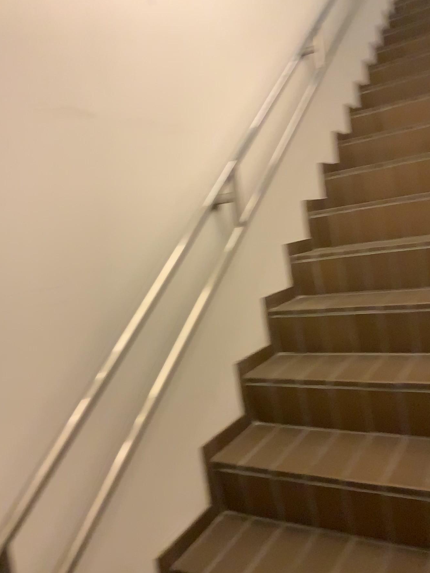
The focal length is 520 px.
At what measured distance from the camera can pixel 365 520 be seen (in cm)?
138

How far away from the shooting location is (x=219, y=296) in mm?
1788

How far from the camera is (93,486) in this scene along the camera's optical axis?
119cm

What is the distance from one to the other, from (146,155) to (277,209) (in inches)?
34.8

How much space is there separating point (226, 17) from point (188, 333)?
1.25m

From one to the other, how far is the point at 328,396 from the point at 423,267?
2.26 feet

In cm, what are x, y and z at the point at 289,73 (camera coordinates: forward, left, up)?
(247, -36, 102)

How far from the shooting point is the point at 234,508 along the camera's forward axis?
1616 millimetres

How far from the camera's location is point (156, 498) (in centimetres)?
141

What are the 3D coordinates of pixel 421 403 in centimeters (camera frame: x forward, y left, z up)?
(152, -61, -34)

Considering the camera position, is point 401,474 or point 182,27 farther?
point 182,27

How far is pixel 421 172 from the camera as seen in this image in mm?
2490

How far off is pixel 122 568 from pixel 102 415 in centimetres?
39

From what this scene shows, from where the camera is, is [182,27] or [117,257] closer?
[117,257]

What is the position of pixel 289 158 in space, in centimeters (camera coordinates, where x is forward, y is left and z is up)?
(241, -35, 60)

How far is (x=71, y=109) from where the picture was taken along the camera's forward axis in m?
1.25

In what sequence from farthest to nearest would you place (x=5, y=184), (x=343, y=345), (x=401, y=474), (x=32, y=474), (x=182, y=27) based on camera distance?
(x=343, y=345) → (x=182, y=27) → (x=401, y=474) → (x=5, y=184) → (x=32, y=474)

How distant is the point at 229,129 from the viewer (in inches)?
76.2

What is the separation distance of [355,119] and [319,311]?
1.67m

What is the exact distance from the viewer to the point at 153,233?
1508 mm

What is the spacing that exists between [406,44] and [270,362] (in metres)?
2.97

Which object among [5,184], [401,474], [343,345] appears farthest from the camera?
[343,345]
